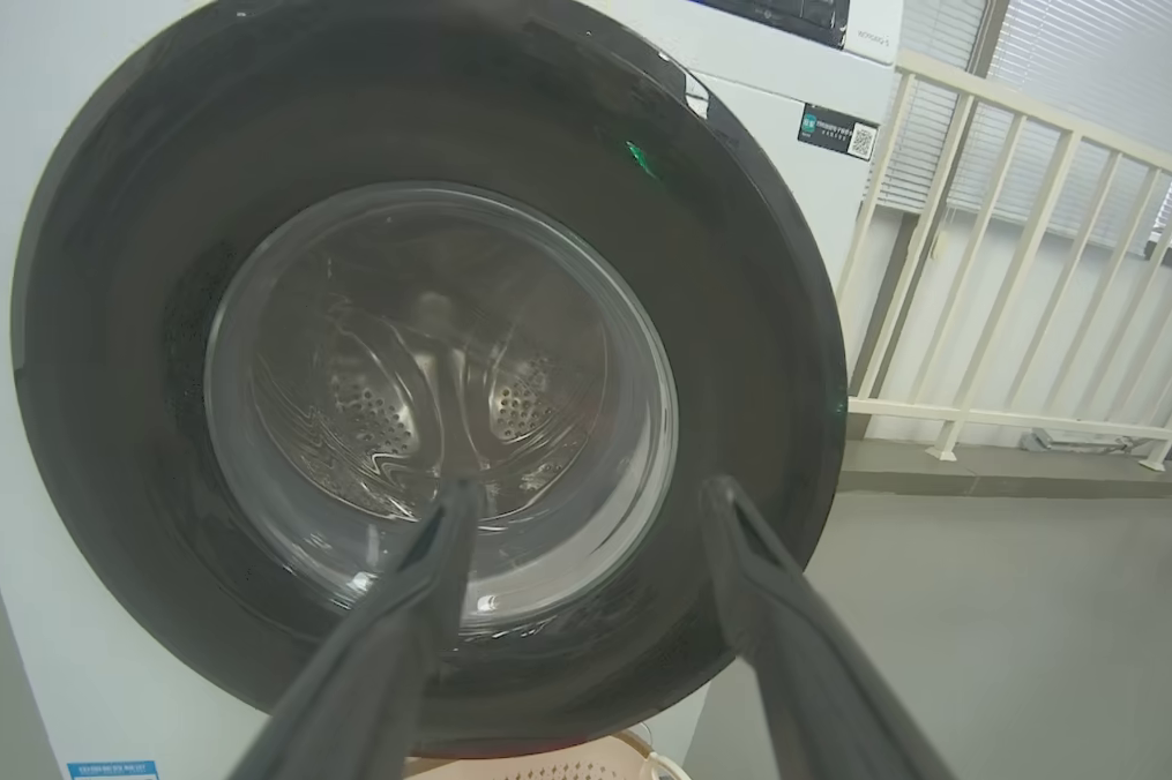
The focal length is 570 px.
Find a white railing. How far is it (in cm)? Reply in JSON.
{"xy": [1098, 382], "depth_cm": 185.6}
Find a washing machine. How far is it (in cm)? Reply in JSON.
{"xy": [359, 249], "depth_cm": 35.0}
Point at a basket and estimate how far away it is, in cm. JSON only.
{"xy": [611, 769], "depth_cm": 53.7}
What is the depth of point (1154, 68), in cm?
146.3
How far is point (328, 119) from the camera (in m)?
0.277
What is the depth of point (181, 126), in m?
0.263
